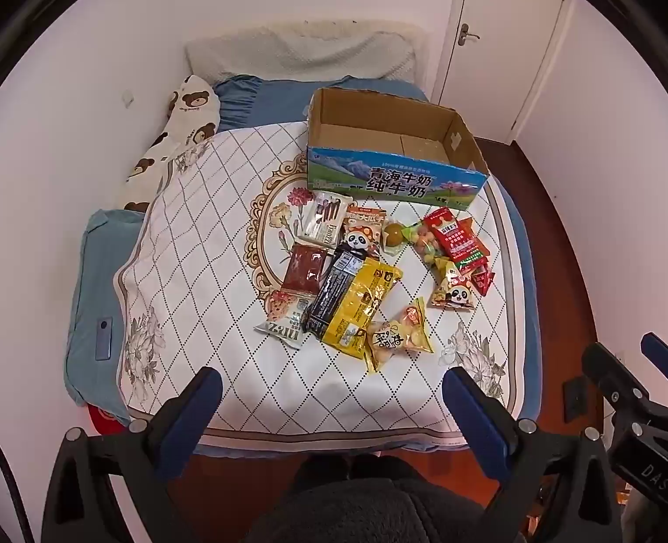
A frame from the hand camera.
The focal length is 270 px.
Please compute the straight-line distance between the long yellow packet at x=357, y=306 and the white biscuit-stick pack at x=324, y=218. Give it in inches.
6.5 inches

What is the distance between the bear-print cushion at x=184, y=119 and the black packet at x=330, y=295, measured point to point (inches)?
50.6 inches

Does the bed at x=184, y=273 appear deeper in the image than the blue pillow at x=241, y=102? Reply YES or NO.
NO

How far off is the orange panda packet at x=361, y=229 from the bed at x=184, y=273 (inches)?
12.9 inches

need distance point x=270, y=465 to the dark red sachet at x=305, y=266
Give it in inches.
37.1 inches

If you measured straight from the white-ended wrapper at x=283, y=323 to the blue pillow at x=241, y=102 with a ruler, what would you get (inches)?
55.8 inches

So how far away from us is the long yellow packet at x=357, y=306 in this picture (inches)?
15.8 inches

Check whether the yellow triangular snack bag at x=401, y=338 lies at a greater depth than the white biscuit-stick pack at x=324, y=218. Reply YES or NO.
NO

